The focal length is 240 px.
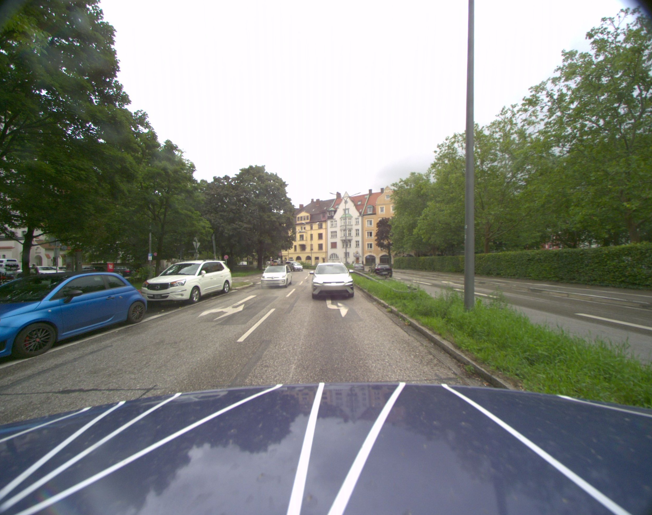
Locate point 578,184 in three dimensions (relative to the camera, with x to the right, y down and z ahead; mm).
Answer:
(14629, -4204, 14196)

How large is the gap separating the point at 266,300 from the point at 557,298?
12563mm

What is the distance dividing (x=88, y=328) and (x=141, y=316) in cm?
154

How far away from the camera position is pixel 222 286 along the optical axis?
39.8 ft

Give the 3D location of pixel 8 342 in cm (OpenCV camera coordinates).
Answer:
(-520, 140, 378)

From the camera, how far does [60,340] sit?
4557mm

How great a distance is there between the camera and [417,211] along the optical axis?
116ft

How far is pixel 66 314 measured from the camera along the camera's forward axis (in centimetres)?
469

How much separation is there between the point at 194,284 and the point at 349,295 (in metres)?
6.36

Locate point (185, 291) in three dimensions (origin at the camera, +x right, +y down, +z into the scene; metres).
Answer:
(-5.42, 1.30, 9.06)

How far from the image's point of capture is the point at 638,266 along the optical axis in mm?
10398

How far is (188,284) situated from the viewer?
30.4ft

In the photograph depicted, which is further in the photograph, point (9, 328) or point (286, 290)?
point (286, 290)

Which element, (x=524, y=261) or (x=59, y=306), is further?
(x=524, y=261)

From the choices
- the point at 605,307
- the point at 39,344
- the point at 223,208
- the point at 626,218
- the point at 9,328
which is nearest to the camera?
the point at 9,328

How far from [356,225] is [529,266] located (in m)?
60.6

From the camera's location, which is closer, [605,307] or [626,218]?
[605,307]

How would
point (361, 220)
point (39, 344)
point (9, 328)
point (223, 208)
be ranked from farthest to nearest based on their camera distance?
point (361, 220), point (223, 208), point (39, 344), point (9, 328)

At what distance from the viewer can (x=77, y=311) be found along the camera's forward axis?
4.89 metres

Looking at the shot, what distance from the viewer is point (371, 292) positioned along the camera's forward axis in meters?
10.2

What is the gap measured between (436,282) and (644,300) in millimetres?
10053

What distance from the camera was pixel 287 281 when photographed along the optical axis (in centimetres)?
1518

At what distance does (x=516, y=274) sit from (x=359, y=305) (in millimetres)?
14434
